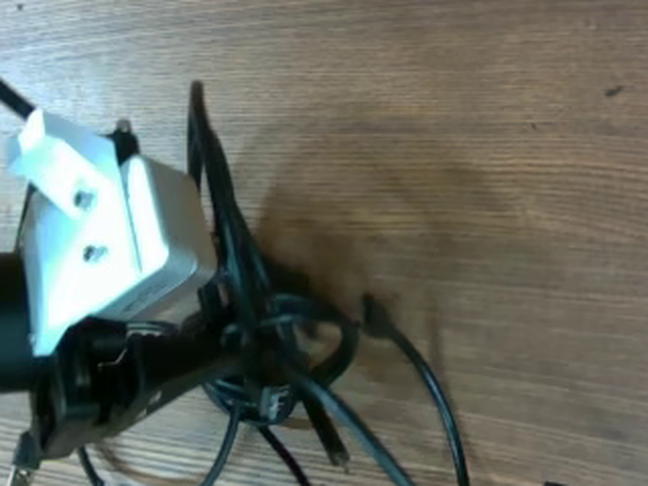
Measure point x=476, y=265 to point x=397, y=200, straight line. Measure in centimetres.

~5.0 cm.

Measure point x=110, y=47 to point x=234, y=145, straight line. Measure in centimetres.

~9.7 cm.

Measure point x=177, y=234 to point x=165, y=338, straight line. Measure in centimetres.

~6.8 cm.

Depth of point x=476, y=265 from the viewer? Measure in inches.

~13.2 in.

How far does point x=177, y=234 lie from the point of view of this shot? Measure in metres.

~0.196 m.

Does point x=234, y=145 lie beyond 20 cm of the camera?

Yep.

